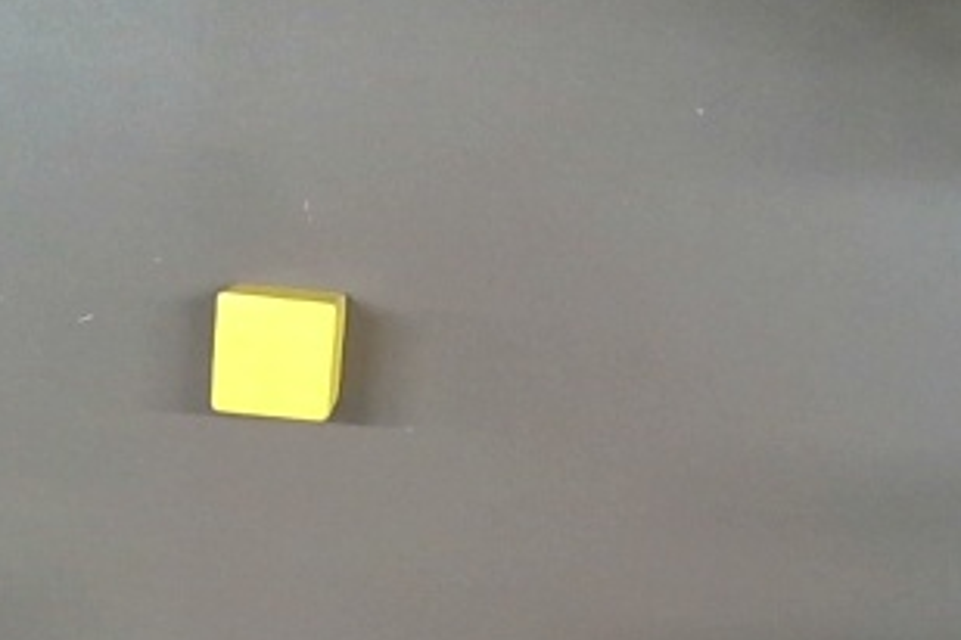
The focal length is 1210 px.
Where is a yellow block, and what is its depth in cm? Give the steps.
Position in the image: (281, 337)
Edges: (272, 418), (283, 291)
Apparent size = √((283 − 272)² + (418 − 291)²) = 127 px
True size ≈ 5.2 cm
Distance = focal length × true size ÷ apparent size = 1210 × 5.2 ÷ 127 = 49.5 cm
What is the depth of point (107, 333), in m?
0.545
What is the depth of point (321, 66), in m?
0.513
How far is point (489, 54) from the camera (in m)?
0.509
